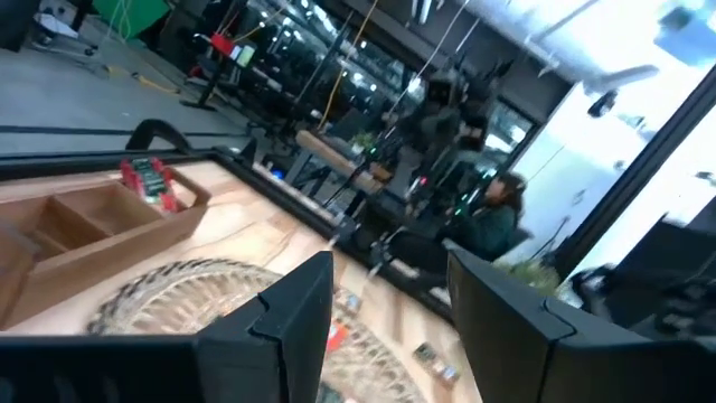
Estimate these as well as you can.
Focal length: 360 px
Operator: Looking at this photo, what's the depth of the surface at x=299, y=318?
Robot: 7.0cm
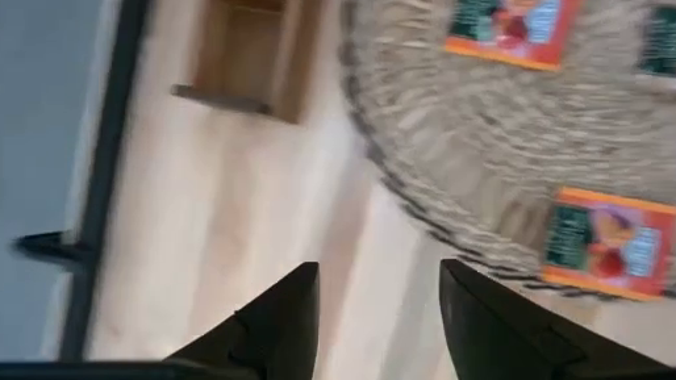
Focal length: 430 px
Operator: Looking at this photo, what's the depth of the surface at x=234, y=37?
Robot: 34.2cm
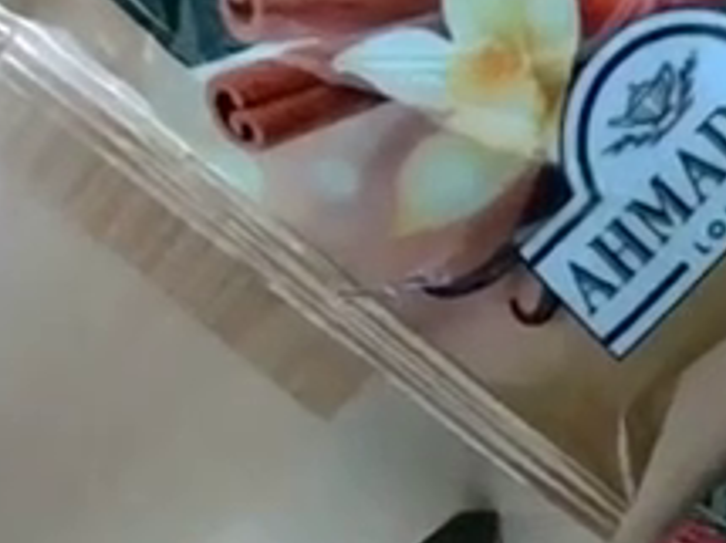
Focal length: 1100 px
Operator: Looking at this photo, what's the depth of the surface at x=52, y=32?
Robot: 8.5cm
